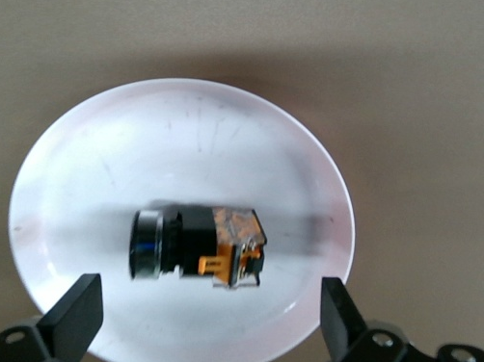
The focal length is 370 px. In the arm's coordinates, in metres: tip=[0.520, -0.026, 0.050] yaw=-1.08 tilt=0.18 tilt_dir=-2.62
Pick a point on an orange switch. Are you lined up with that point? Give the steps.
Orange switch: at (197, 245)
Where the gripper would land: (216, 258)
Error right in the picture ≈ -0.010 m
Error up in the picture ≈ 0.007 m
Picture right, in the arm's axes = (cos(yaw), sin(yaw)) = (cos(-1.08), sin(-1.08)) = (0.471, -0.882)
Picture up, in the arm's axes = (-sin(yaw), cos(yaw)) = (0.882, 0.471)
Move = error right × picture right + error up × picture up = -0.010 × (0.471, -0.882) + 0.007 × (0.882, 0.471) = (0.001, 0.012) m
New position = tip + move = (0.520, -0.026) + (0.001, 0.012) = (0.521, -0.014) m
Distance to move = √(0.001² + 0.012²) = 0.012 m
Lined up (within 0.02 m)? 0.012 < 0.02, so yes
